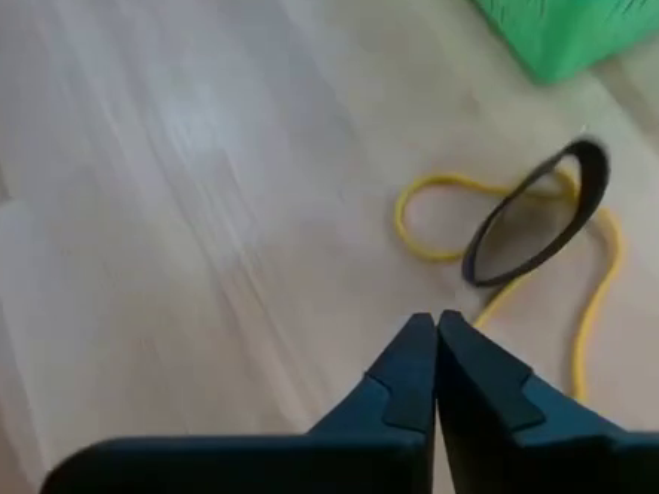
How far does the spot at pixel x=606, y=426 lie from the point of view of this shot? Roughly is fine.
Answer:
56 millimetres from the camera.
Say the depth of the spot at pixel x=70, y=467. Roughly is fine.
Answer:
The depth is 38 millimetres.
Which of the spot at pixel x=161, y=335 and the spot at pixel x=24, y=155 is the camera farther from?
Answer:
The spot at pixel x=24, y=155 is the more distant one.
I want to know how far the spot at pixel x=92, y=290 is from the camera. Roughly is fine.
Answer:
Its depth is about 172 millimetres.
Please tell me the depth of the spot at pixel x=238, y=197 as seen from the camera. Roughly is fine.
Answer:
Roughly 175 millimetres from the viewpoint.
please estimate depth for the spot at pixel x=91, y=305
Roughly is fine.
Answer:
Somewhere near 170 millimetres.
